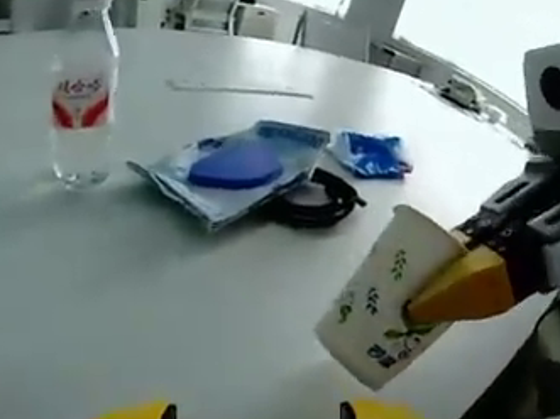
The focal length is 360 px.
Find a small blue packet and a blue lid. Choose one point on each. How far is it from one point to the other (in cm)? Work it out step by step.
Small blue packet: pixel (371, 157), depth ≈ 47.2 cm
Blue lid: pixel (242, 166), depth ≈ 34.3 cm
Difference across the image ≈ 17.9 cm
Depth difference = 47.2 - 34.3 = 12.9 cm
Straight-line distance = √(difference across the image² + depth difference²) = √(17.9² + 12.9²) = 22.1 cm
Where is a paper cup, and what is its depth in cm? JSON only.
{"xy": [362, 331], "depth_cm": 16.3}
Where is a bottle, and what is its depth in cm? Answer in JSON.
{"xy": [85, 65], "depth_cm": 20.9}
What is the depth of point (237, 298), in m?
0.241
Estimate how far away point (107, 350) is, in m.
0.185
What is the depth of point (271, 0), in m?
3.486
